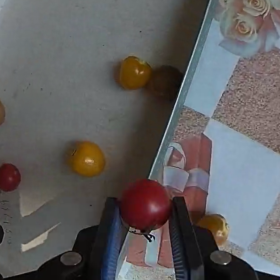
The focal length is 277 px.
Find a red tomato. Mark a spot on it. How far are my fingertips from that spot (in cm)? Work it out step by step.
Where the fingertips would meet: at (146, 213), depth ≈ 12.9 cm
Red tomato: at (146, 204), depth ≈ 10.7 cm
Ahead = object depth − fingertip depth = 10.7 − 12.9 = -2.2 cm
Right of the fingertips ≈ 0.0 cm
Down from the fingertips ≈ -1.0 cm
Total distance = √(ahead² + right² + down²) = √((-2.2)² + 0.0² + (-1.0)²) = 2.4 cm
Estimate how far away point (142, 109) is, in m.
0.187
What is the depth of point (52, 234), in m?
0.201
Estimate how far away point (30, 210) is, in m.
0.207
